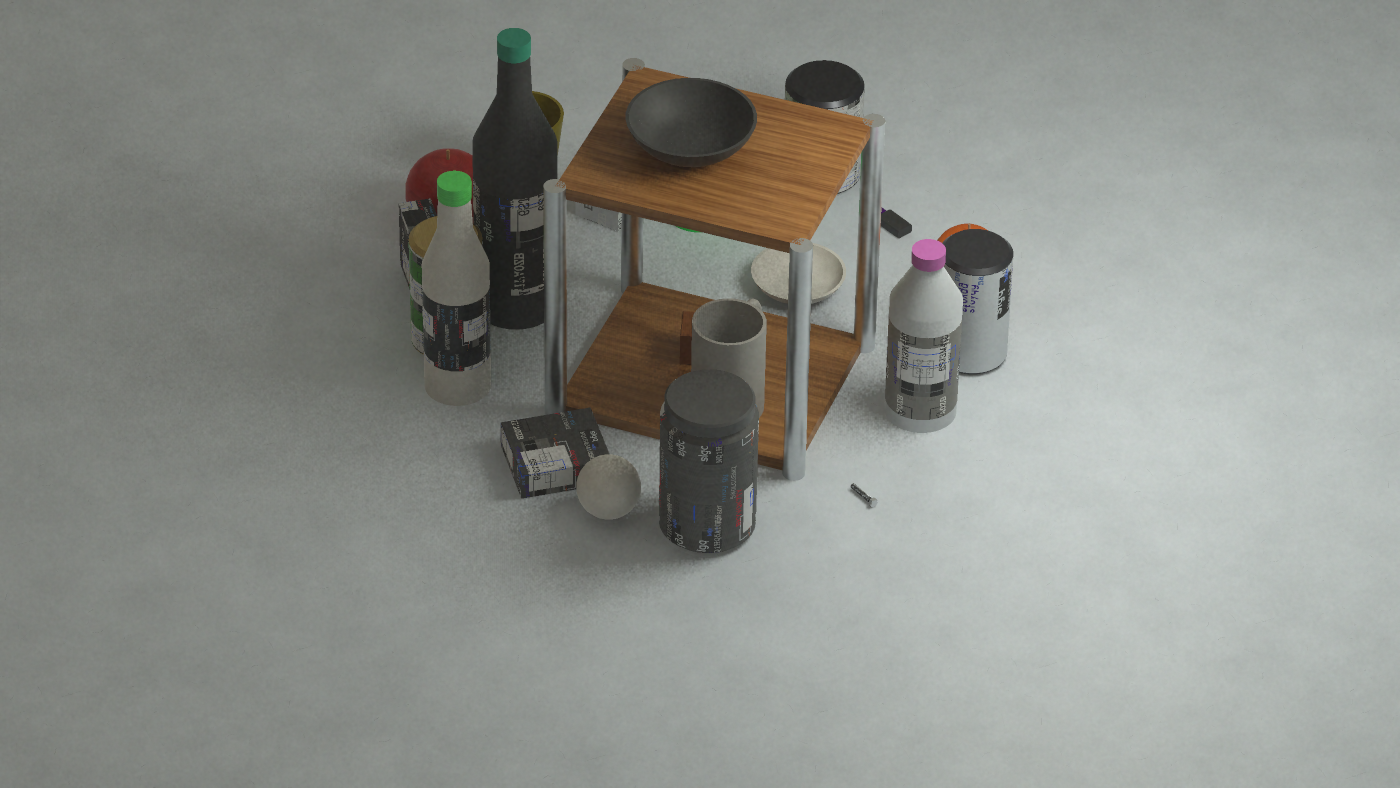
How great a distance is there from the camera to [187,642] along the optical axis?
4.649 m

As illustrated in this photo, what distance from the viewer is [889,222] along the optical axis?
5094mm

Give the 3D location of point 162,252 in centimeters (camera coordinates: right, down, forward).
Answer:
(-49.8, -13.1, 505.9)

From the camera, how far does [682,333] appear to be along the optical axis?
490.4 cm

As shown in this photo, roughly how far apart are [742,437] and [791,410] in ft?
0.373

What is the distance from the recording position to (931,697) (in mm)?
4609

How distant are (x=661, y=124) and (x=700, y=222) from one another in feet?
0.436

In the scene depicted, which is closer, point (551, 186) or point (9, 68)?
point (551, 186)

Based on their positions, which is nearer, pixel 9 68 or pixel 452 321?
pixel 452 321

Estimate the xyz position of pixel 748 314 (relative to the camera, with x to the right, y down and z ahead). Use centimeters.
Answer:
(4.3, -7.1, 484.6)

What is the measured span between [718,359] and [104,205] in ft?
2.185

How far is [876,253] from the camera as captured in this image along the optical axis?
4.890 metres

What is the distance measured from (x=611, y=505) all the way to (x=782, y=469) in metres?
0.176

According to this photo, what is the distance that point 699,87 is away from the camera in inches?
188.71

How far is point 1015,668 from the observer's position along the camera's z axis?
15.219 ft

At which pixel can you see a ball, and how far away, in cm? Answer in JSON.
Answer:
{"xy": [608, 486], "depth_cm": 474.1}

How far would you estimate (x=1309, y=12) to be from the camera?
5.378 m
